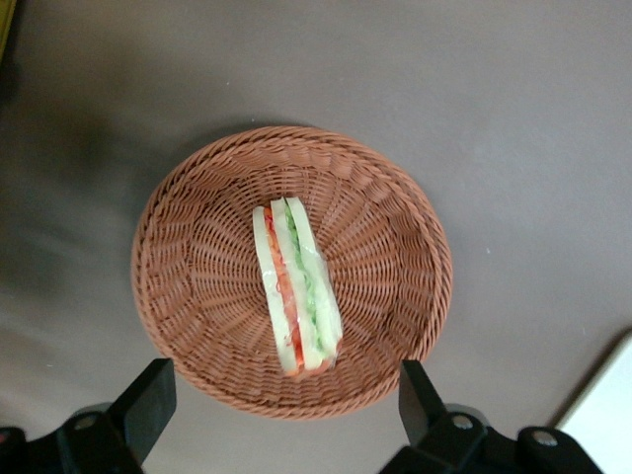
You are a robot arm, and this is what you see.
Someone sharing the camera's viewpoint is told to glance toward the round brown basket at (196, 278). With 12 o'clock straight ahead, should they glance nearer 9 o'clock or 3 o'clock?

9 o'clock

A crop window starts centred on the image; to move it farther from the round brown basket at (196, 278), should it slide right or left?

right

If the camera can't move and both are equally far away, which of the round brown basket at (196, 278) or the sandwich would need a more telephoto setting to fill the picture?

the sandwich

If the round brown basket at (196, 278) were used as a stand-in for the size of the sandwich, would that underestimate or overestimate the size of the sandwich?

overestimate

